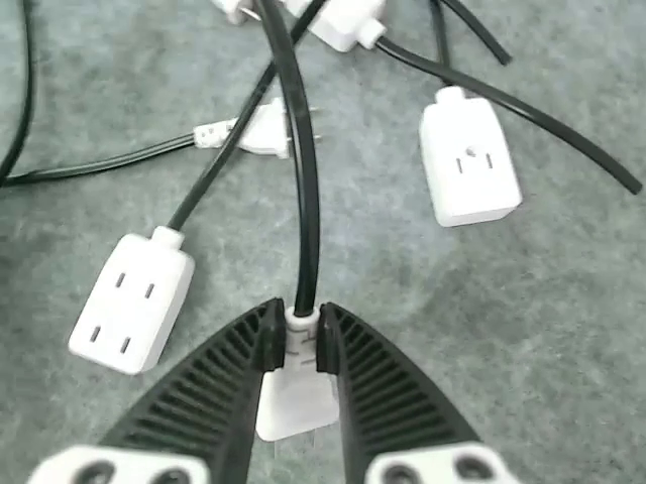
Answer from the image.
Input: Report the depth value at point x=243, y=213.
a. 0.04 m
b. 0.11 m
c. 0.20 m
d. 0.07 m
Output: c
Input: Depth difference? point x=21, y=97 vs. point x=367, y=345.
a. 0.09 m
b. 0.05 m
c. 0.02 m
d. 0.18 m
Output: a
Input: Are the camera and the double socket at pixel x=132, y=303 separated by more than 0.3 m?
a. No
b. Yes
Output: a
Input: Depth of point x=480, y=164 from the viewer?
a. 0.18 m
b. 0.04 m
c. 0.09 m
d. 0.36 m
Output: a
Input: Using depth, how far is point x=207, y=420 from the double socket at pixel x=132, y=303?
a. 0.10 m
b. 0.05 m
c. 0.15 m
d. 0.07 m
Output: a
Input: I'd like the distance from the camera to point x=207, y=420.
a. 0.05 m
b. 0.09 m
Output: b
